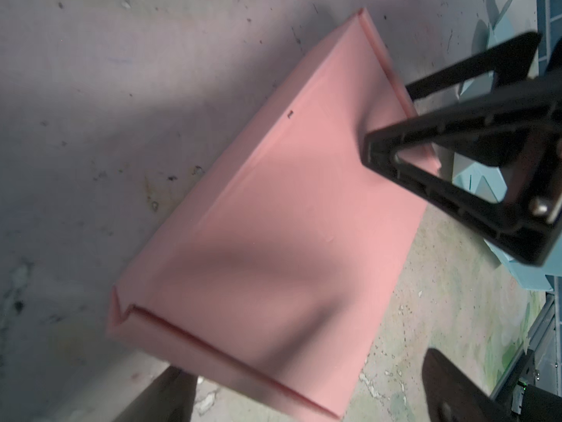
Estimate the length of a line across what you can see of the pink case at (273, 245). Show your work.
Real size ≈ 15.5 cm
Edge pixels: (215, 381), (371, 20)
Size in the image = √((371 − 215)² + (381 − 20)²) = 393 px
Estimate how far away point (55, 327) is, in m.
0.091
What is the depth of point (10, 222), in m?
0.085
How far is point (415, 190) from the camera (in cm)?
11.8
